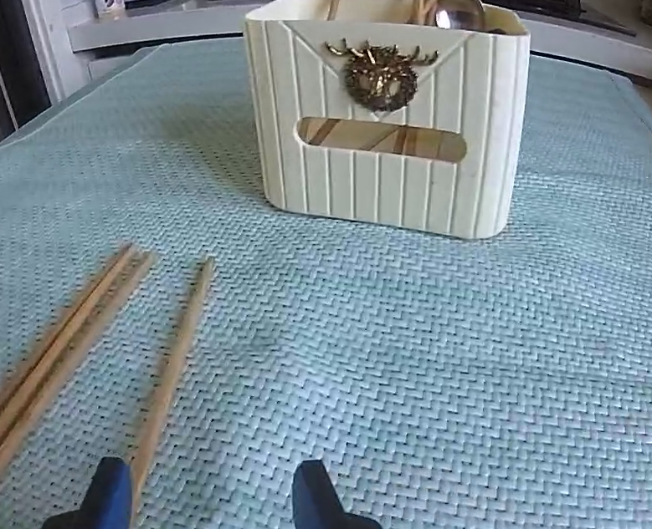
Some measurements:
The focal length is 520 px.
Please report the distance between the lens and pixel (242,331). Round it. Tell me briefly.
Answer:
25 cm or so.
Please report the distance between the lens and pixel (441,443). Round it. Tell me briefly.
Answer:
20 cm or so.
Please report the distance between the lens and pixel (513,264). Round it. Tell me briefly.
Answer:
29 cm or so.
